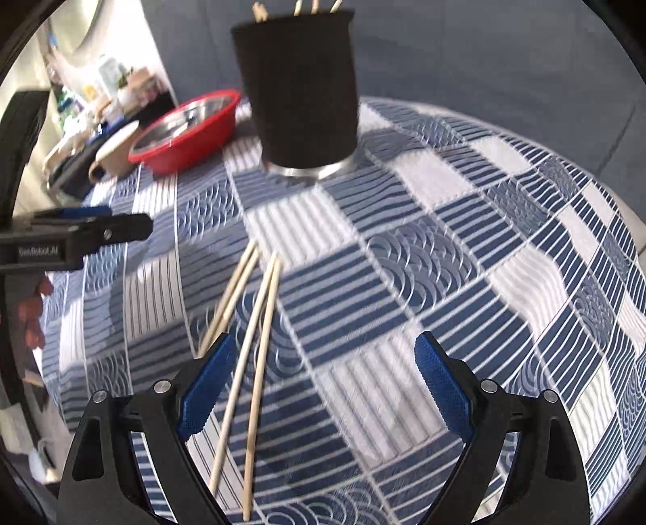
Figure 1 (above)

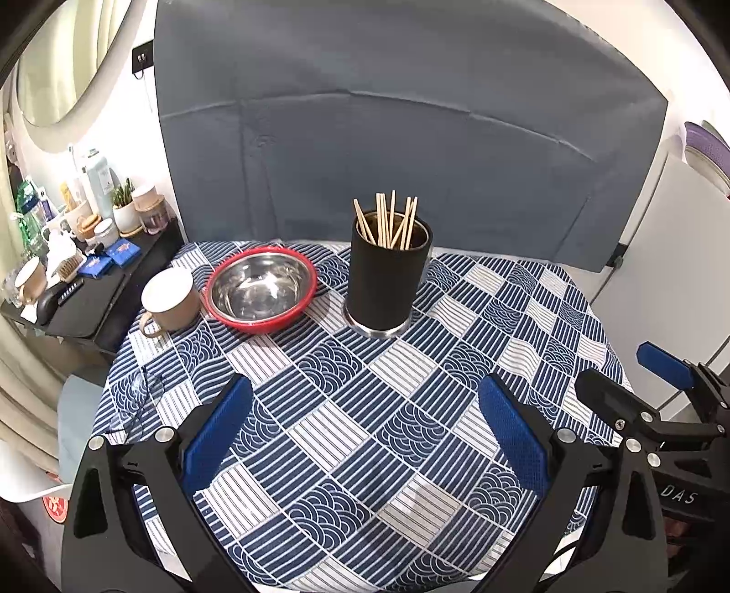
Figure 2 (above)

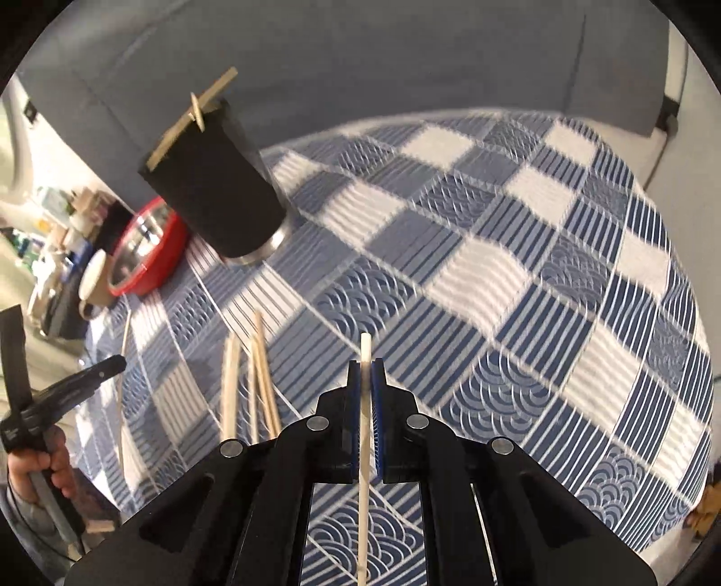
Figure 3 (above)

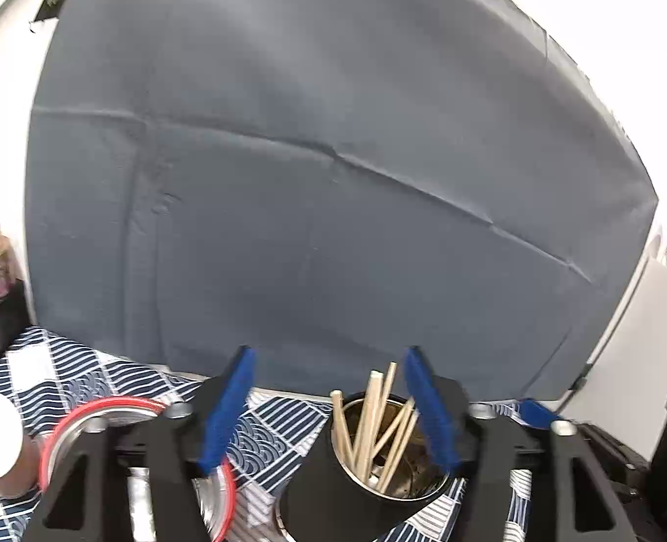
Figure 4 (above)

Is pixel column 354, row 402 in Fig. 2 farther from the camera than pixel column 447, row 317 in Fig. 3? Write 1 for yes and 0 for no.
1
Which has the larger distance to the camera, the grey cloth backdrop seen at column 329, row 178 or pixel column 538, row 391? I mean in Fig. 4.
pixel column 538, row 391
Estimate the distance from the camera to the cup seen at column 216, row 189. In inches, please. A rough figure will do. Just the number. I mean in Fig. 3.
8
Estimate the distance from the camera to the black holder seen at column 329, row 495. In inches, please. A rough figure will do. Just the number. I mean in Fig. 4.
6
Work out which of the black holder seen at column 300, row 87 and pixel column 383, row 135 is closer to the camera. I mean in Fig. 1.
black holder seen at column 300, row 87
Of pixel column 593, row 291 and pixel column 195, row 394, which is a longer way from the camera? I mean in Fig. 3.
pixel column 195, row 394
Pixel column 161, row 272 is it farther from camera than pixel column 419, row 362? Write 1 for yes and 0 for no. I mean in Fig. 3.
1
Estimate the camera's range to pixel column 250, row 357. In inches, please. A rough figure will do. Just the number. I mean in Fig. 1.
6
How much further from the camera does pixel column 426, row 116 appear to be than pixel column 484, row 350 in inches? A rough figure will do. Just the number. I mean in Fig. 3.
6
